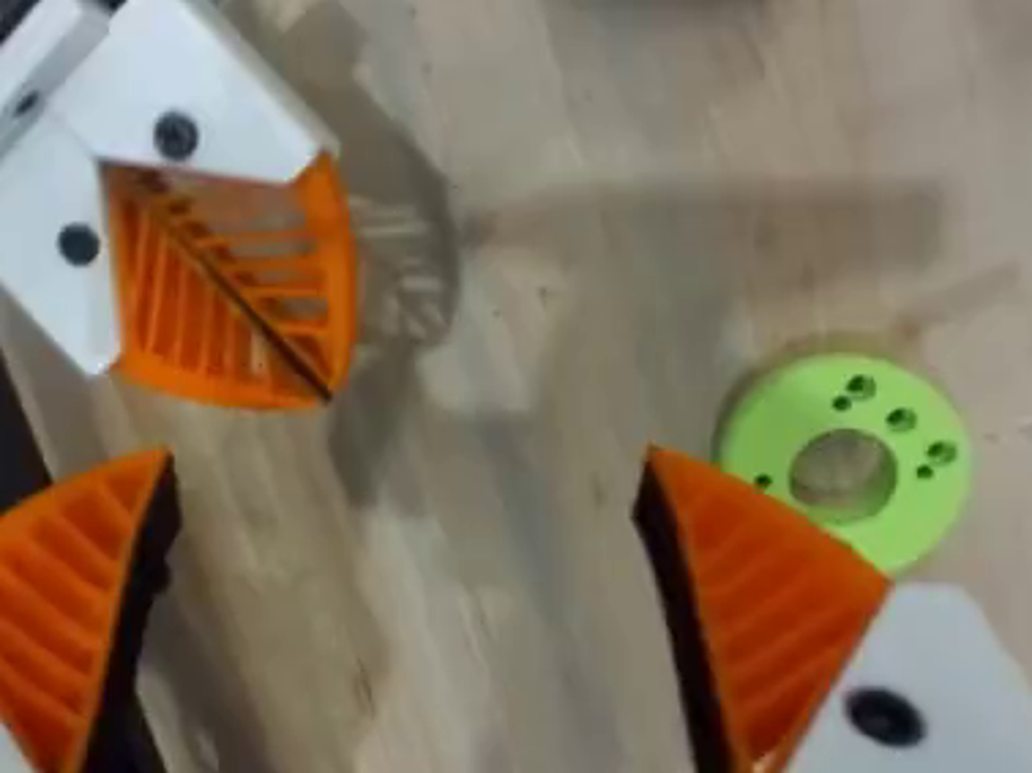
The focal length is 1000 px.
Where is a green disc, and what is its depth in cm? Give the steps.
Pixel: (828, 397)
Endpoints: (758, 382), (959, 510)
Size in the image = √((959 - 758)² + (510 - 382)²) = 238 px
True size ≈ 8.5 cm
Depth = focal length · true size / size in the image = 1000 · 8.5 / 238 = 35.7 cm
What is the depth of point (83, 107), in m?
0.225
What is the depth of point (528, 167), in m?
0.378
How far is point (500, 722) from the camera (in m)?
0.437
